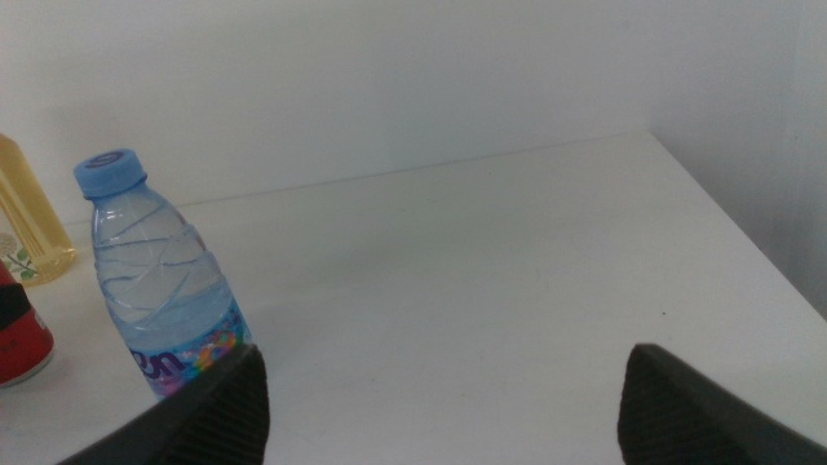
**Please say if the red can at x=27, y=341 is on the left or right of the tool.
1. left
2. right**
1

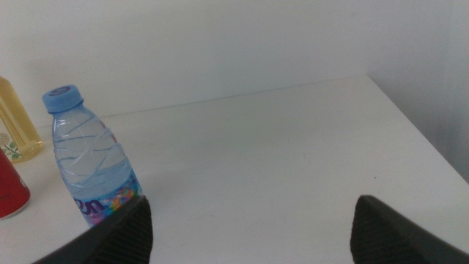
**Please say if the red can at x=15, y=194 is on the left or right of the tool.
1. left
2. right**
1

